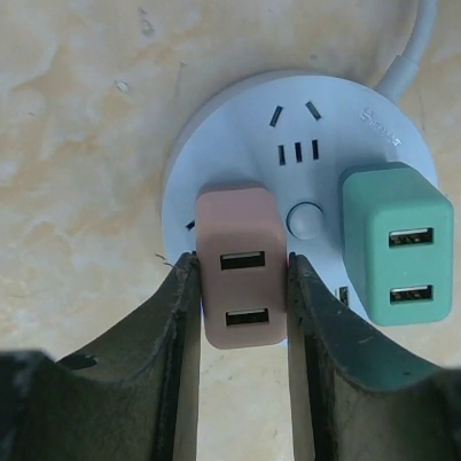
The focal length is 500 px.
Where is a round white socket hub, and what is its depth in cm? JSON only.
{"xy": [294, 125], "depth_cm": 17.3}
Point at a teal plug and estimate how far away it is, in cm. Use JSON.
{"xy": [398, 213], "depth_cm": 13.5}
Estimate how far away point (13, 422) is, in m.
0.03
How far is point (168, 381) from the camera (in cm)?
7.1
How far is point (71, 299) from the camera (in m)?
0.21
